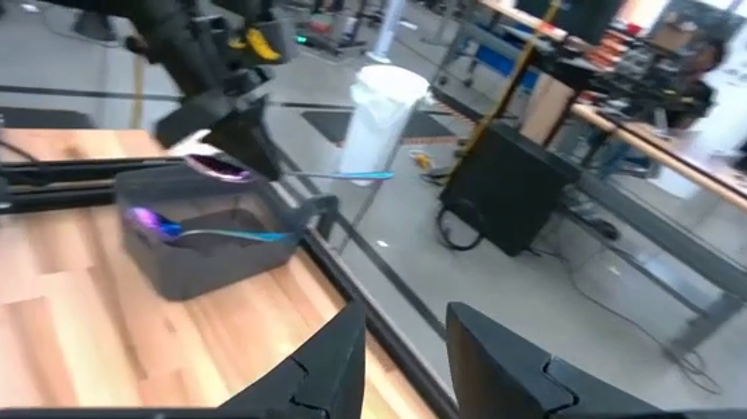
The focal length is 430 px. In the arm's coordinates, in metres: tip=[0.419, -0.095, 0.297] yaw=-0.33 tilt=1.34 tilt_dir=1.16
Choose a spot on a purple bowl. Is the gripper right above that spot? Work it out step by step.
Purple bowl: at (213, 163)
Going straight down, the gripper lands: below the picture
Gap right in the picture: about -0.124 m
Gap up in the picture: about 0.312 m
Picture right, in the arm's axes = (cos(yaw), sin(yaw)) = (cos(-0.33), sin(-0.33)) = (0.946, -0.324)
Picture up, in the arm's axes = (-sin(yaw), cos(yaw)) = (0.324, 0.946)
Move = gap right * picture right + gap up * picture up = -0.124 * (0.946, -0.324) + 0.312 * (0.324, 0.946) = (-0.016, 0.335) m
Target = tip + move = (0.419, -0.095) + (-0.016, 0.335) = (0.403, 0.240) m
Length of the move = sqrt((-0.016)^2 + 0.335^2) = 0.335 m
Lined up (within 0.02 m)? 0.335 >= 0.02, so no
